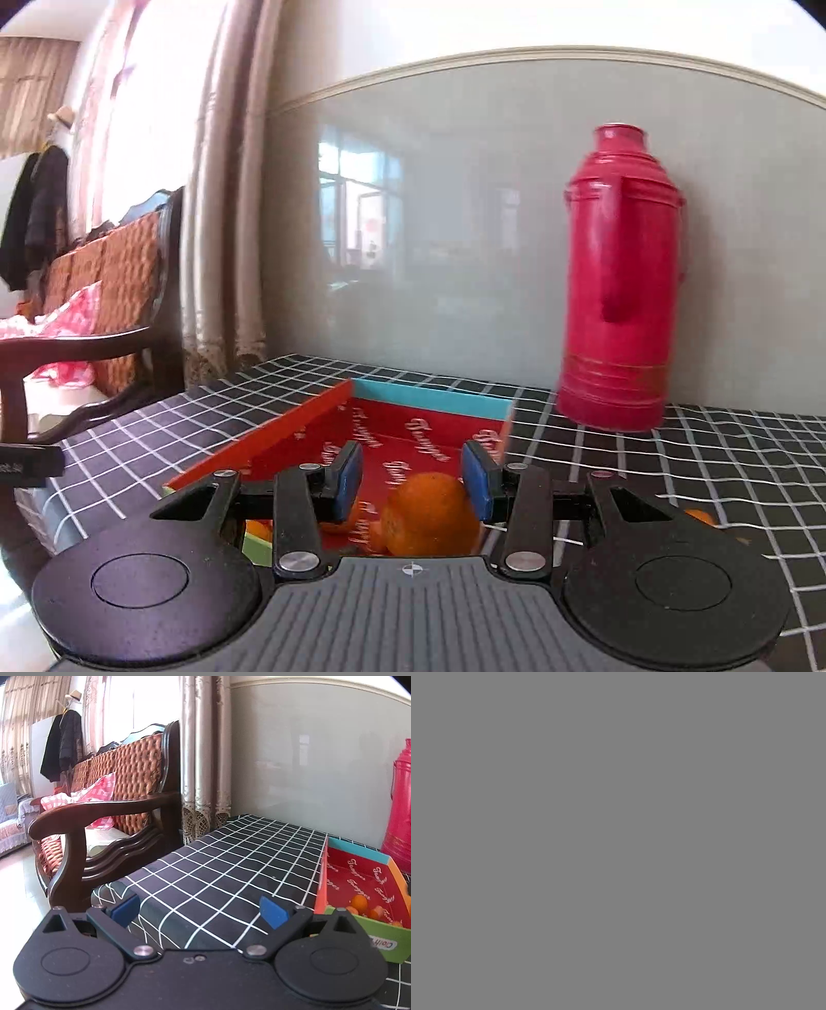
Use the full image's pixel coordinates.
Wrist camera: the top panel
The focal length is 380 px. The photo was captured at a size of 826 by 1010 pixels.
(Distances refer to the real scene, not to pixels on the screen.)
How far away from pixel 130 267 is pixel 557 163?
966 mm

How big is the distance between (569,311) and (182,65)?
1556 mm

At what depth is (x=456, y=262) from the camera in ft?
1.910

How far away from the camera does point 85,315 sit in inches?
33.94

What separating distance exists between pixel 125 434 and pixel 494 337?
520 mm

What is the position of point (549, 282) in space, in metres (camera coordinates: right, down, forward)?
(0.198, -0.108, 0.526)

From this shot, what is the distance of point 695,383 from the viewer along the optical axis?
451 millimetres

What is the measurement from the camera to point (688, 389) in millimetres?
458

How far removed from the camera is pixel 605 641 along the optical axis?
3.6cm

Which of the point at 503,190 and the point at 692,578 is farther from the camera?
the point at 503,190

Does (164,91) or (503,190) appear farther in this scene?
(164,91)

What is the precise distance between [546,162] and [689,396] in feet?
1.327

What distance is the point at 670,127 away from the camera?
15.49 inches

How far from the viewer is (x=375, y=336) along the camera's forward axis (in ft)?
2.192

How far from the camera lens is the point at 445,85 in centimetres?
52.8

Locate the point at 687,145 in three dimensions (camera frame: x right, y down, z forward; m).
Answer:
(0.399, -0.306, 0.389)

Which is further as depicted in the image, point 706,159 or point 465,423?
point 706,159
